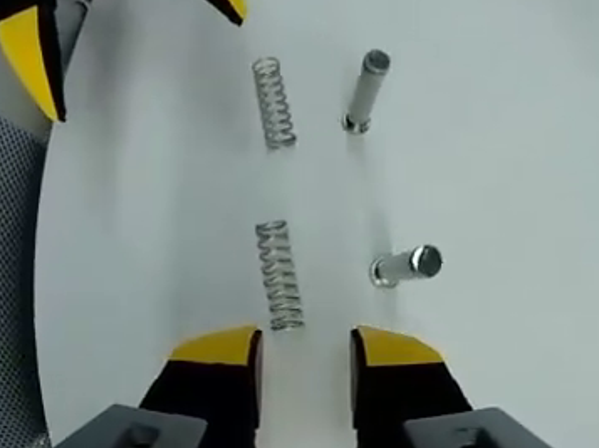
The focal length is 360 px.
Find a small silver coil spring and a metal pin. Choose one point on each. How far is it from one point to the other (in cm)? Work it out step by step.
Small silver coil spring: pixel (274, 242), depth: about 17.3 cm
Metal pin: pixel (375, 64), depth: about 14.0 cm
Difference across the image: about 9.0 cm
Depth difference = 17.3 - 14.0 = 3.3 cm
Total distance = sqrt(difference across the image^2 + depth difference^2) = sqrt(9.0^2 + 3.3^2) = 9.6 cm
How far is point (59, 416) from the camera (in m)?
0.136
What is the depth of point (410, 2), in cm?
23.3
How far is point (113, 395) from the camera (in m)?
0.144
